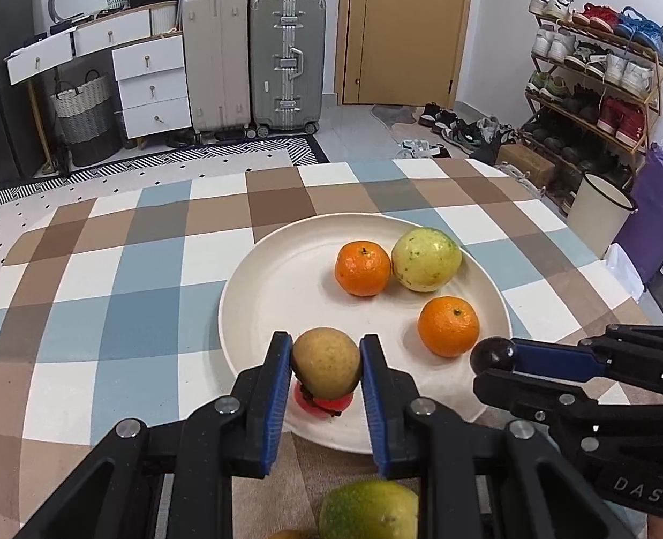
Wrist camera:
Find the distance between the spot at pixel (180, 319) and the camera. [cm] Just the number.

25

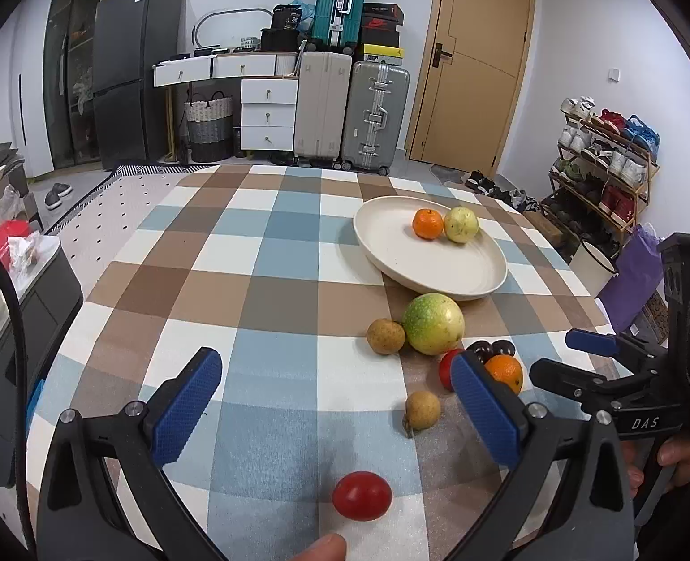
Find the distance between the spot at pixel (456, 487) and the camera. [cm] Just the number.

15

